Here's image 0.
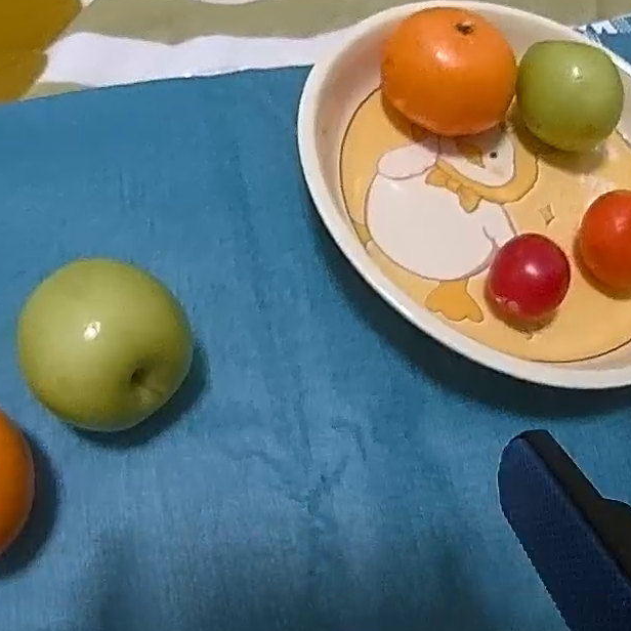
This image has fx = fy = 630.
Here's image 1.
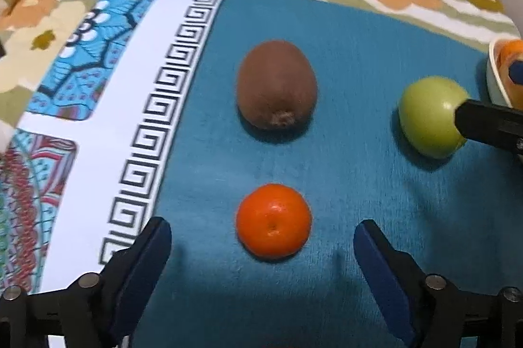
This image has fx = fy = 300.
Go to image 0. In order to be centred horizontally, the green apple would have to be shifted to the right.
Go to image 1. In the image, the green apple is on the right.
